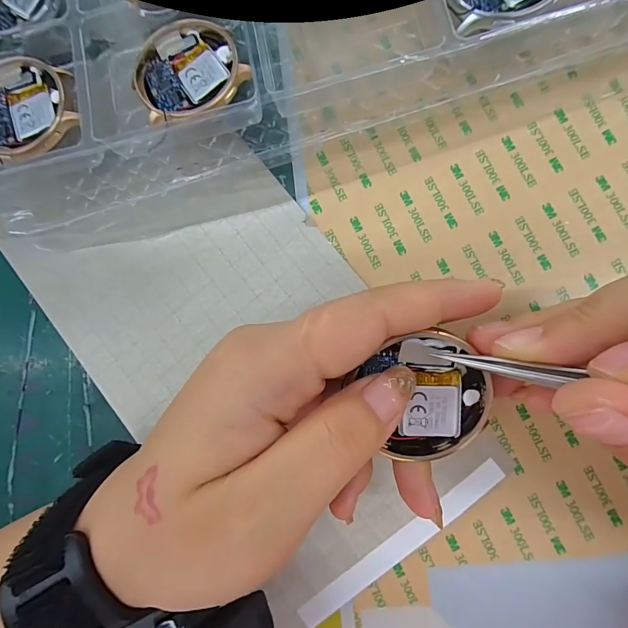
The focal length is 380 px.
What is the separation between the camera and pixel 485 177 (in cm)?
17.3

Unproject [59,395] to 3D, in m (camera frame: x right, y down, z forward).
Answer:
(-0.125, 0.040, 0.185)

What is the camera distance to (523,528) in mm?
160

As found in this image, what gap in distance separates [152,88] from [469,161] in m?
0.143

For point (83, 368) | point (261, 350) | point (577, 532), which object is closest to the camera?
point (261, 350)

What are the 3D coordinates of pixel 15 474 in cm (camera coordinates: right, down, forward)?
(-14.6, 7.8, 18.4)

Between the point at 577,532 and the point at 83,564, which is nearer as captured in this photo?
the point at 83,564

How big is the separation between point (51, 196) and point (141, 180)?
0.042m

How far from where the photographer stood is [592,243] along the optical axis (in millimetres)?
165

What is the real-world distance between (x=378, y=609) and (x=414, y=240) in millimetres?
163

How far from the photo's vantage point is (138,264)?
0.187 m

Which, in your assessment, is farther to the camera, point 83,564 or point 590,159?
point 590,159

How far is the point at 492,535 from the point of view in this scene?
0.160 meters

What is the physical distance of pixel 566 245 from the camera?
0.544 ft

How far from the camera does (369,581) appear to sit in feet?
0.533

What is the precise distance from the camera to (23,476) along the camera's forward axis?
18.4 centimetres

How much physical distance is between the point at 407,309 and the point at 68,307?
0.170 metres

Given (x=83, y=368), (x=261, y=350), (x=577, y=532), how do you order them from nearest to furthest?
(x=261, y=350), (x=577, y=532), (x=83, y=368)

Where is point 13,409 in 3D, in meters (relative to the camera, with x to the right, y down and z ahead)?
(-0.148, 0.047, 0.185)

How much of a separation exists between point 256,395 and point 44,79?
7.05 inches

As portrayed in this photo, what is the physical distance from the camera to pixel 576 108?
0.170 metres

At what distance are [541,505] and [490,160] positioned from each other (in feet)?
0.503
